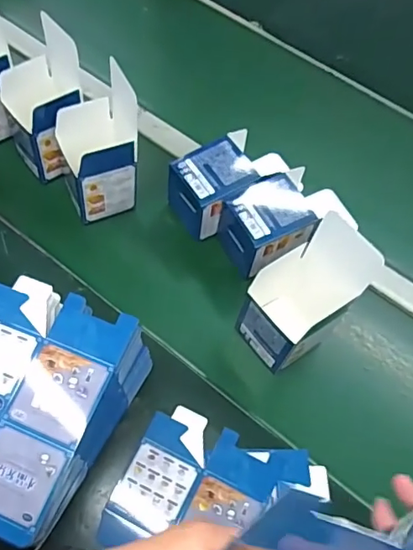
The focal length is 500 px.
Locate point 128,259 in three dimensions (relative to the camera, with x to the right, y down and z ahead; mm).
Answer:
(-113, -16, 708)

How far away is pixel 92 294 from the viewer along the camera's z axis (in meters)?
0.654

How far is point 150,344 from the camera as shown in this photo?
1.990 ft

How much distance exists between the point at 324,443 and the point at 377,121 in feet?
1.616

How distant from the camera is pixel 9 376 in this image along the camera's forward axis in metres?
0.467

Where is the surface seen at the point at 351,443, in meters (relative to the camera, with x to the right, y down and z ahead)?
(0.186, 0.226, 0.660)

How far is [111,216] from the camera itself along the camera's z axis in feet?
2.368

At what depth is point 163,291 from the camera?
27.51 inches

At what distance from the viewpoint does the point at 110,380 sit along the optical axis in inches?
19.03

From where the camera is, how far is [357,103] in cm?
87.3

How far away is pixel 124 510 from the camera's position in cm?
51.9

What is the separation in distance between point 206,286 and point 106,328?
224 mm

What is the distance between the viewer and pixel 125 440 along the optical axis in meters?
0.565

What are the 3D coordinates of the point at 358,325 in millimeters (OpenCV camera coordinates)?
(190, 73, 678)

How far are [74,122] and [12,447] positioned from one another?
421 millimetres
